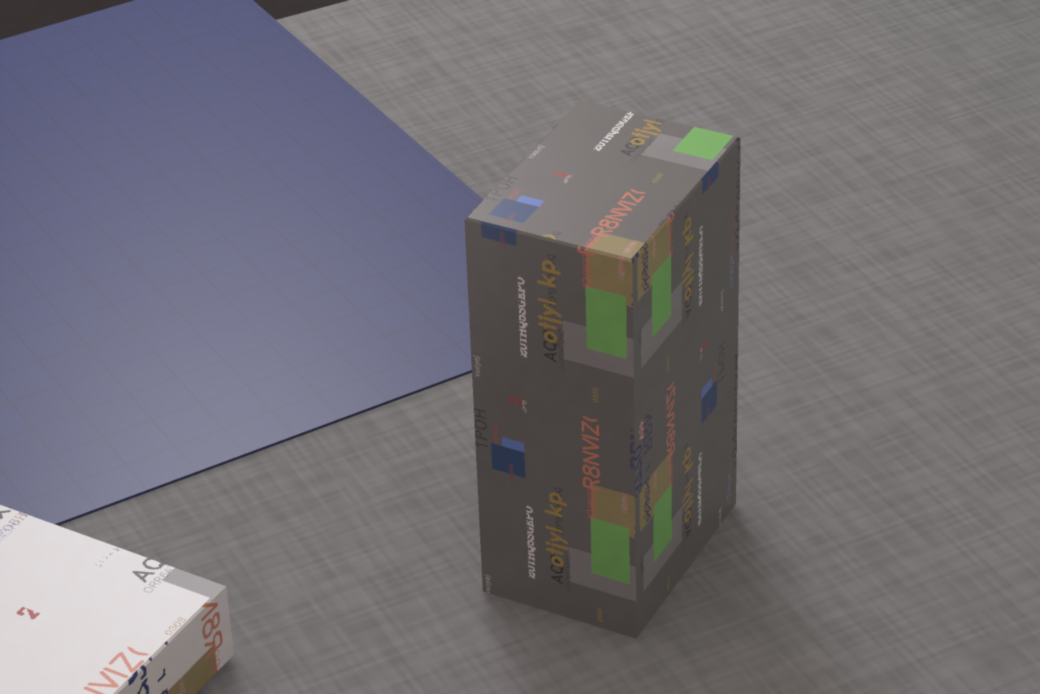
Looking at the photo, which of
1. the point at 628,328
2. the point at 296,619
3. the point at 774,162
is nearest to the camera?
the point at 628,328

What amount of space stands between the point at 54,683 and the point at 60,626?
0.030m

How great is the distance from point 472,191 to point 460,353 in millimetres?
125

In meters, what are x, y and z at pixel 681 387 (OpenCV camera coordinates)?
(0.056, 0.014, 1.044)

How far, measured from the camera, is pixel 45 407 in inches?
46.95

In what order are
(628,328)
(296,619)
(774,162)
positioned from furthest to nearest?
(774,162) > (296,619) > (628,328)

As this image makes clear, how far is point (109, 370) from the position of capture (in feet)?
3.979

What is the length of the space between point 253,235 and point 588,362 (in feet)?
1.061

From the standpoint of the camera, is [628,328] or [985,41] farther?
[985,41]

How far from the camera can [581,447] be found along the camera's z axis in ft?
3.375

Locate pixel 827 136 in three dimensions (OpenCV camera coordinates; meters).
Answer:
(0.139, -0.095, 1.350)

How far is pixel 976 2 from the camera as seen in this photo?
145.0cm

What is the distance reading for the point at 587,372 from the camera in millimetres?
1009

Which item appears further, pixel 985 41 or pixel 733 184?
pixel 985 41

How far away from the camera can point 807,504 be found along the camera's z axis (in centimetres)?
112.8

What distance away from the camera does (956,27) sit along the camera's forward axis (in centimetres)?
143.0

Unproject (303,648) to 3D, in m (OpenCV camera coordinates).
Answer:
(-0.078, 0.108, 1.068)

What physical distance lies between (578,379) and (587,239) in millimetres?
54

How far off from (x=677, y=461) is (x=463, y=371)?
0.551 feet

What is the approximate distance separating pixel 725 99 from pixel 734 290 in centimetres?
32.6

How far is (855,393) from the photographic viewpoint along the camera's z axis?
1.186 meters

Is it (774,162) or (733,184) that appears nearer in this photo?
(733,184)

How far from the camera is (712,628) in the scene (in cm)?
107.0
